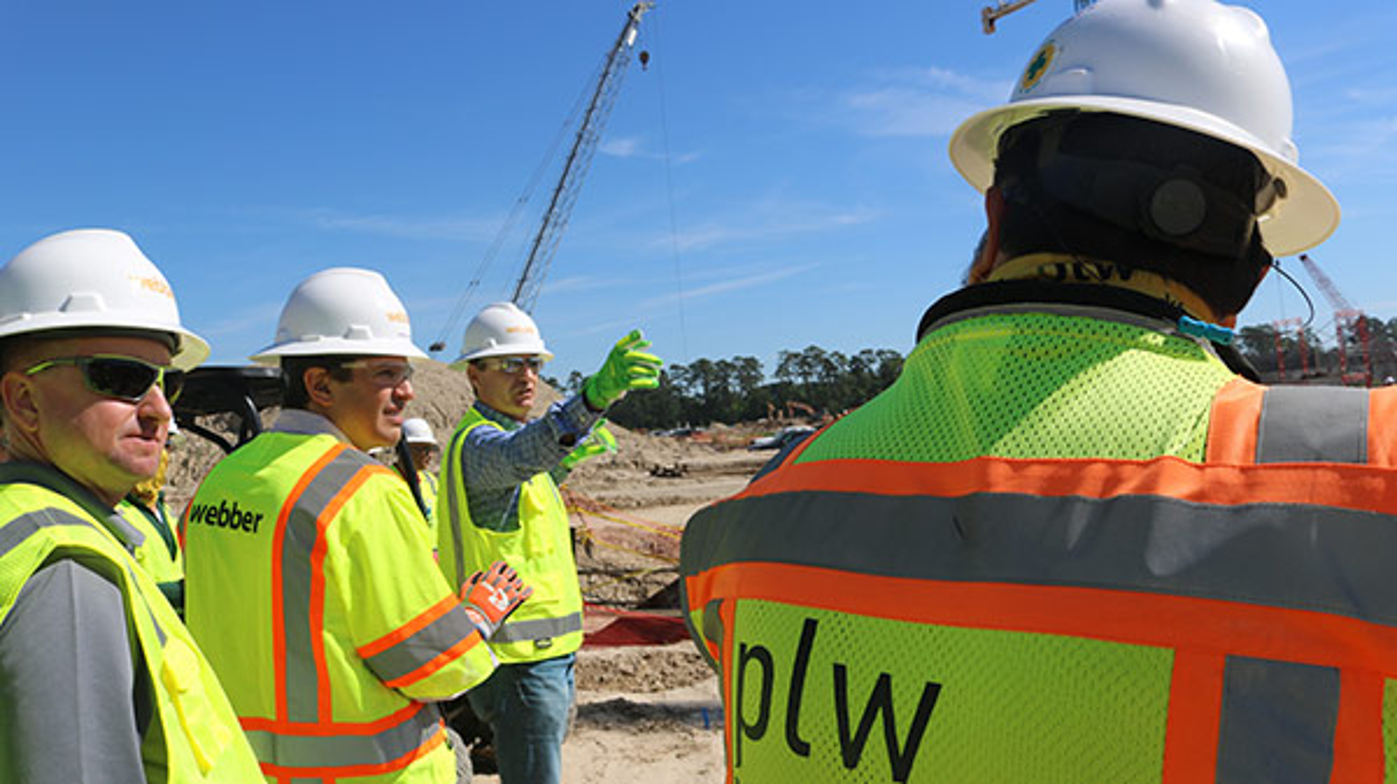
(1) Which is bigger, really: the vest collar located at [1074, 305] or the hard hat brim located at [1277, 226]?
(a) the hard hat brim
(b) the vest collar
Solution: (a) the hard hat brim
(2) Check which of the hard hat brim located at [1277, 226] and the vest collar located at [1074, 305] is farther from the camera.
(a) the vest collar
(b) the hard hat brim
Solution: (b) the hard hat brim
